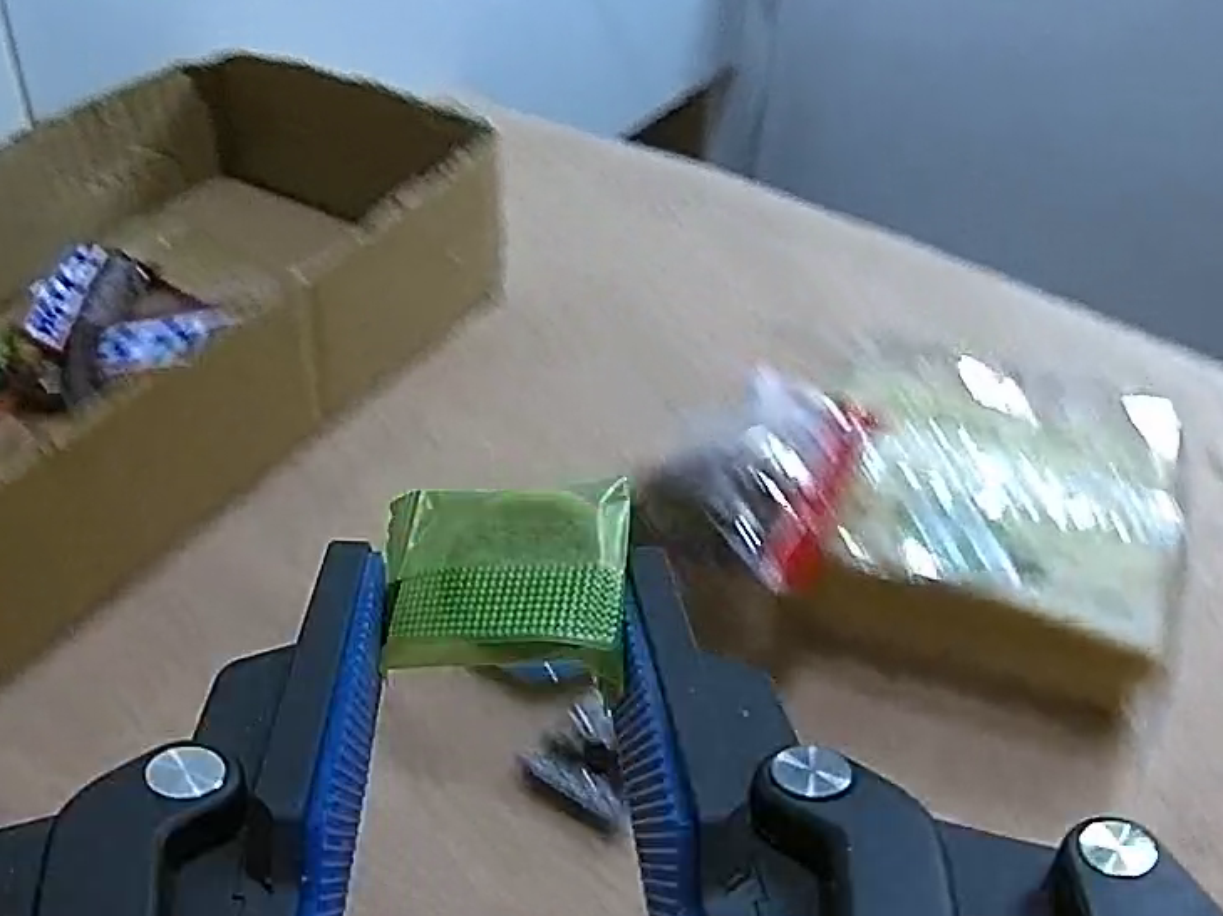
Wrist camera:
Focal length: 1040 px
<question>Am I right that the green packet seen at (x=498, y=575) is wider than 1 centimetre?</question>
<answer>yes</answer>
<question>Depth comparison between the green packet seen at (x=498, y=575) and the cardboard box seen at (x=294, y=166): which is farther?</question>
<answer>the cardboard box</answer>
